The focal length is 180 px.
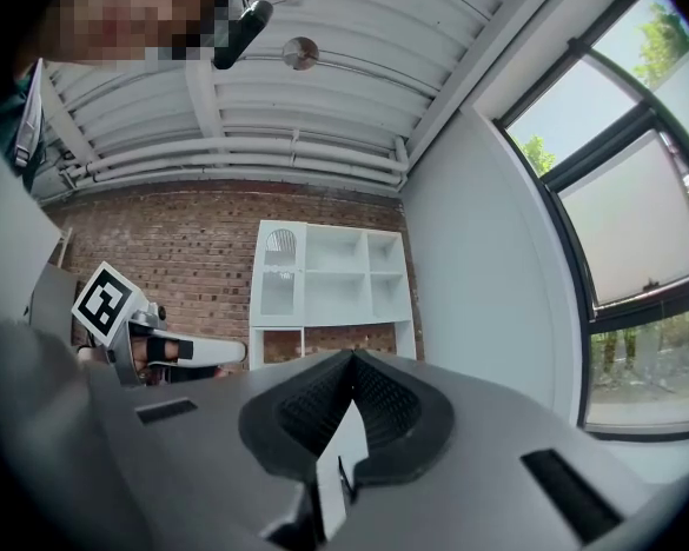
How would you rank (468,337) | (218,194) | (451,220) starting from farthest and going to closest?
(218,194), (451,220), (468,337)

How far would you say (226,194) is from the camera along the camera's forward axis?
4.486 feet

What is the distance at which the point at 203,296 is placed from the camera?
112.9cm

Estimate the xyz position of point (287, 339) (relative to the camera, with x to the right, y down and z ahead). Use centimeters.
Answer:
(-39.7, 45.0, 119.5)

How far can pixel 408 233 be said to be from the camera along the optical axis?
1.688 meters

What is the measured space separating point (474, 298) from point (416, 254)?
715mm

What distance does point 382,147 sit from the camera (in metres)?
1.530

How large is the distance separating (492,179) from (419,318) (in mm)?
1202

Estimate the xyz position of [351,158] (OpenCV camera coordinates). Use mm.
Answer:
(45, -920, 1232)

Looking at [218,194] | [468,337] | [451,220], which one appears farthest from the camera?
[218,194]

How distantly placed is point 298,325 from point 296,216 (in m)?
0.954

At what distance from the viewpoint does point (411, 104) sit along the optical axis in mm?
1056

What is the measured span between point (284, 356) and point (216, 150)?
6.097 ft

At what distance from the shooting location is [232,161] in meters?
1.177

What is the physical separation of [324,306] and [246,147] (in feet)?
4.349

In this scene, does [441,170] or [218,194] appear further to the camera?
[218,194]

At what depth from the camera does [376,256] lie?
1443mm

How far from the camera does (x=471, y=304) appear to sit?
96.9 centimetres

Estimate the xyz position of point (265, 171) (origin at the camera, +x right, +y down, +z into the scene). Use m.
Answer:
(-0.697, -0.892, 1.340)

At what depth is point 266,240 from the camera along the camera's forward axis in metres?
1.028

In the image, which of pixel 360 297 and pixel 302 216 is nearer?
pixel 360 297

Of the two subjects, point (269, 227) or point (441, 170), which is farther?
point (441, 170)

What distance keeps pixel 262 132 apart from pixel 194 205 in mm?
903
